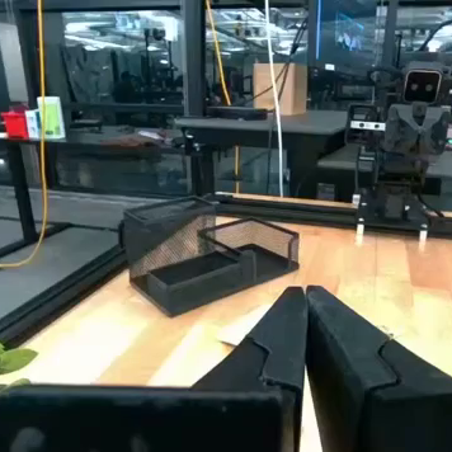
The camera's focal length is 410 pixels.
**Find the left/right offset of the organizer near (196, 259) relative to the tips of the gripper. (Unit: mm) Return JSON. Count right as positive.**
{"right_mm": -103}

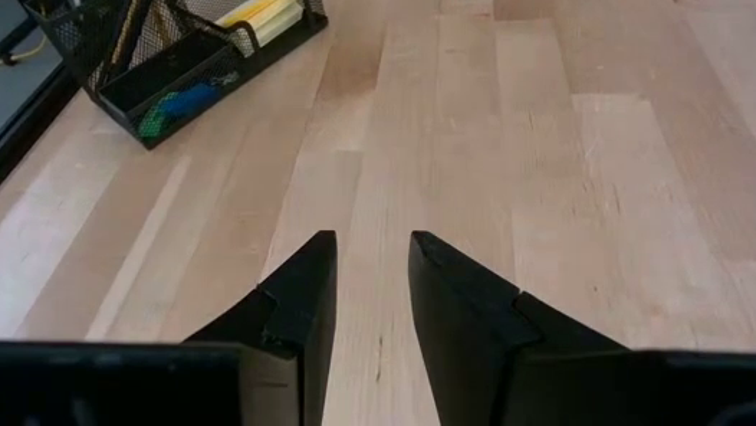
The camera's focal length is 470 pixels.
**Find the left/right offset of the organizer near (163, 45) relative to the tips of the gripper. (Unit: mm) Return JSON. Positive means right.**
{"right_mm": -160}

